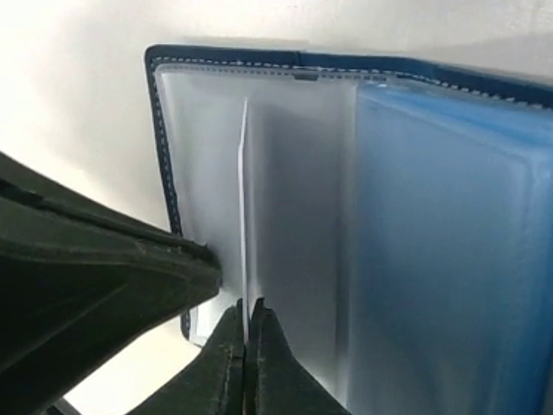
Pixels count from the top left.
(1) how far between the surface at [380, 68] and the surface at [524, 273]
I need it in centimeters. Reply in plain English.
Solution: 5.6 cm
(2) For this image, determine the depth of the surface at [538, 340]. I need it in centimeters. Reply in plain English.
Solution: Looks like 10.5 cm.
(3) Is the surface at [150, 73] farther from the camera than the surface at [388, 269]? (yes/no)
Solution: Yes
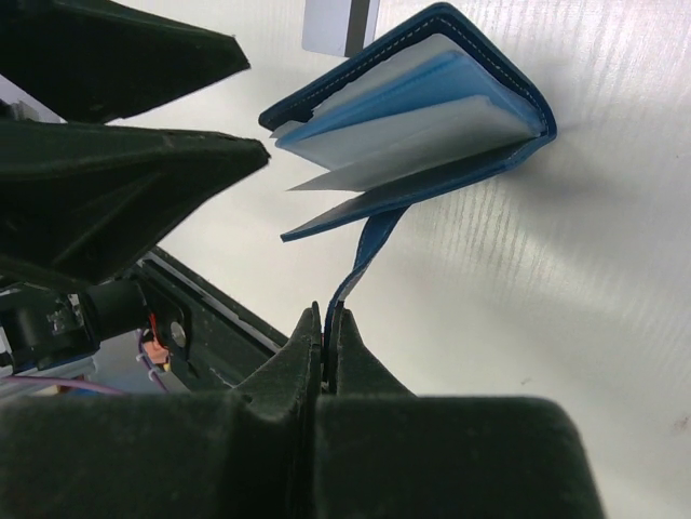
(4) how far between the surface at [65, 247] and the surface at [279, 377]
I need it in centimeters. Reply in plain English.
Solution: 9.9 cm
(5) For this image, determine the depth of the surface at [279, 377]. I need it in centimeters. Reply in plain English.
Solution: Looks like 8.6 cm.
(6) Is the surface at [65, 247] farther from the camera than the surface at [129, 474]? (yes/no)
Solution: Yes
